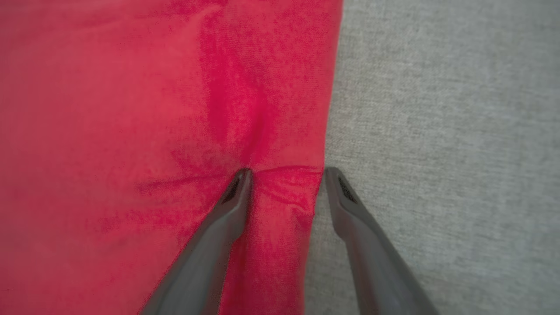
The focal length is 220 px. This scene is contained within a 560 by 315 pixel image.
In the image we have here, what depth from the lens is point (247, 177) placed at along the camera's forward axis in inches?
4.14

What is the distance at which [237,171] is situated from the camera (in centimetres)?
11.0
